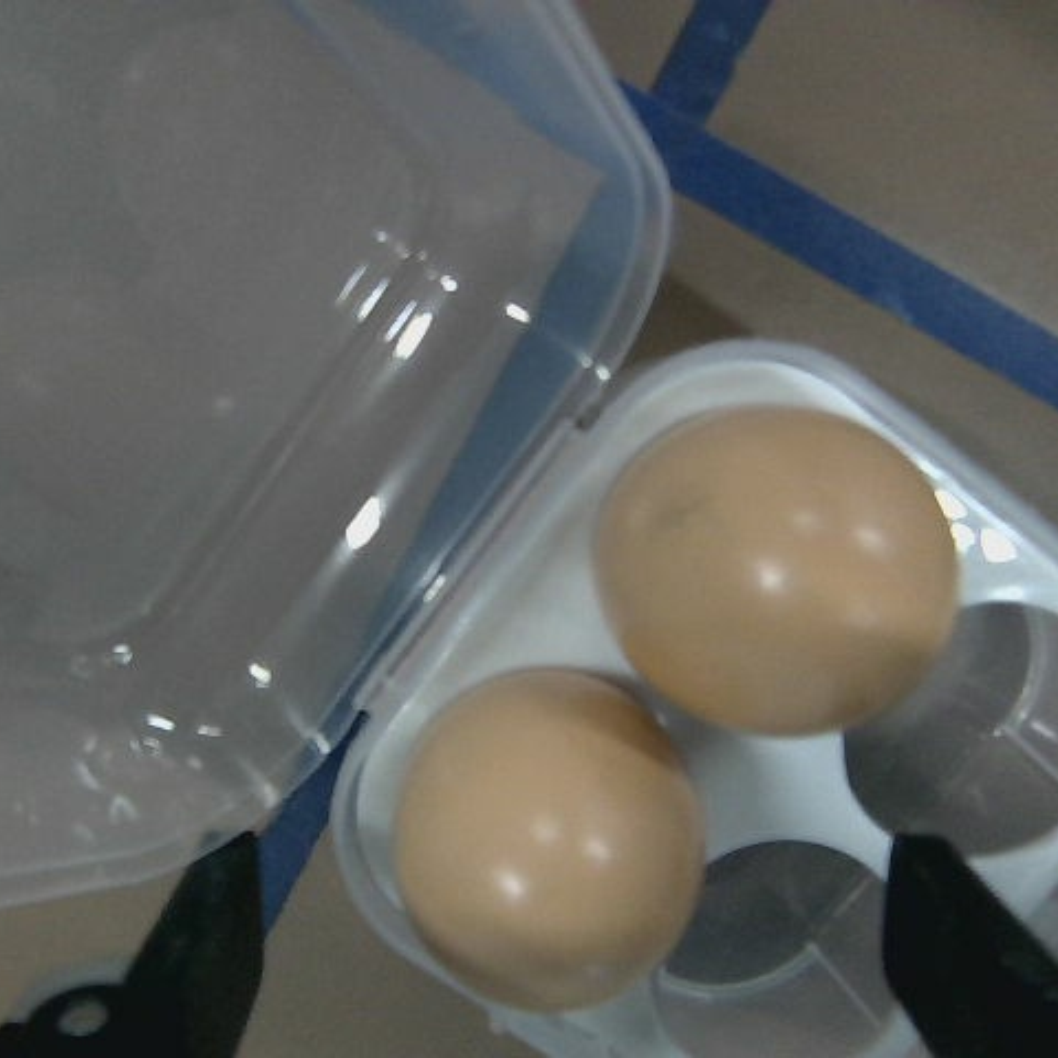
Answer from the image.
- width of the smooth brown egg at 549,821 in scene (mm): 39
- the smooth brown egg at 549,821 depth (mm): 121
